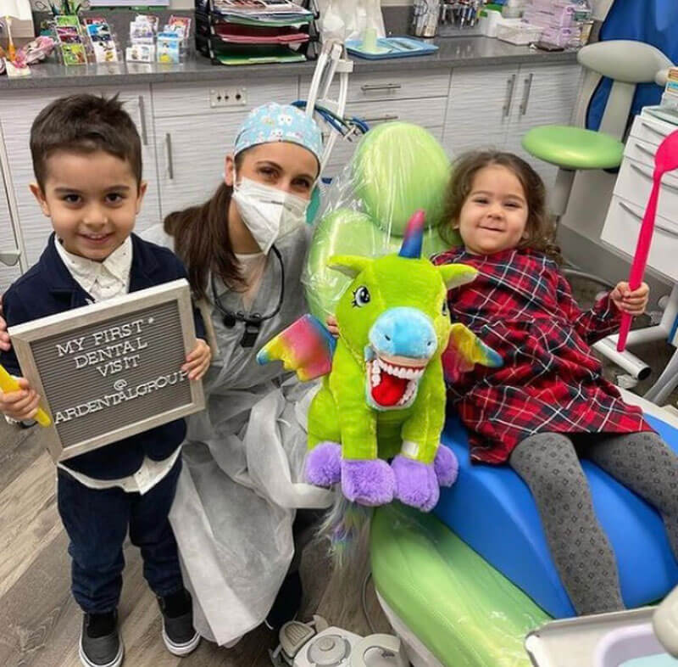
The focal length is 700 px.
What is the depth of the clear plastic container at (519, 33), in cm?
324.8
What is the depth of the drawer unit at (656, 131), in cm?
241.6
